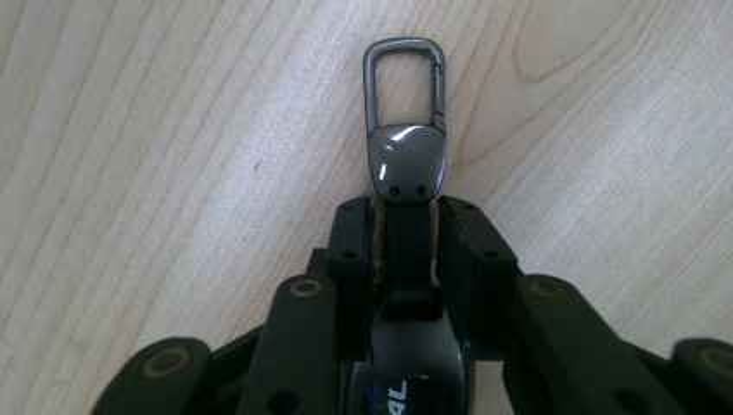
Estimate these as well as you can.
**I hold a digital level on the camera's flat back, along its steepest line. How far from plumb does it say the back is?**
76°

